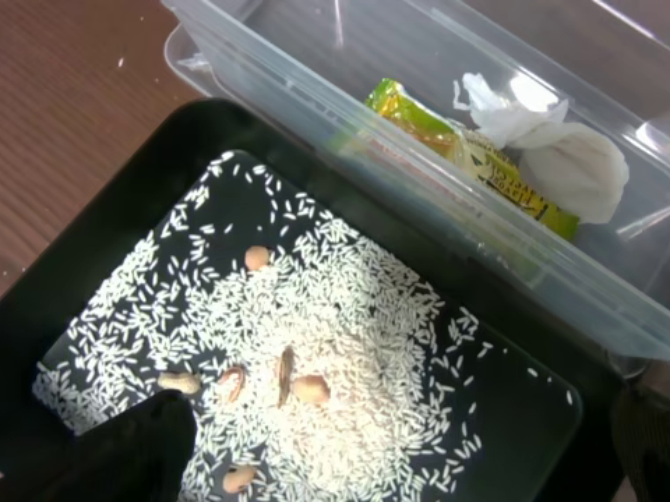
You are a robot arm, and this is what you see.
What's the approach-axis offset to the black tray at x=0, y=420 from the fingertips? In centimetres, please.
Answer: 8.2 centimetres
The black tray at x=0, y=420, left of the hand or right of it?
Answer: left
